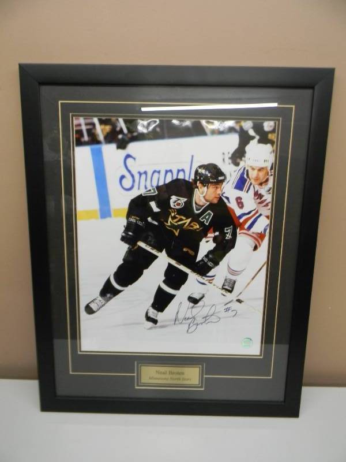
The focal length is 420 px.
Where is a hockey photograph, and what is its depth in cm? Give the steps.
Pixel: (173, 234)
Endpoints: (170, 413), (173, 67)
Size in pixels = √((173 - 170)² + (413 - 67)²) = 346 px
Actual size ≈ 63.0 cm
Depth = focal length · actual size / size in pixels = 420 · 63.0 / 346 = 76.5 cm
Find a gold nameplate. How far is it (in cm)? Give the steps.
Pixel: (169, 376)
Endpoints: (136, 375), (203, 377)
Size in pixels = √((203 - 136)² + (377 - 375)²) = 67 px
Actual size ≈ 12.9 cm
Depth = focal length · actual size / size in pixels = 420 · 12.9 / 67 = 80.9 cm
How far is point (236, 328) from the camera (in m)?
0.805
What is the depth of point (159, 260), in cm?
78.2
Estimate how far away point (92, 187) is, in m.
0.757
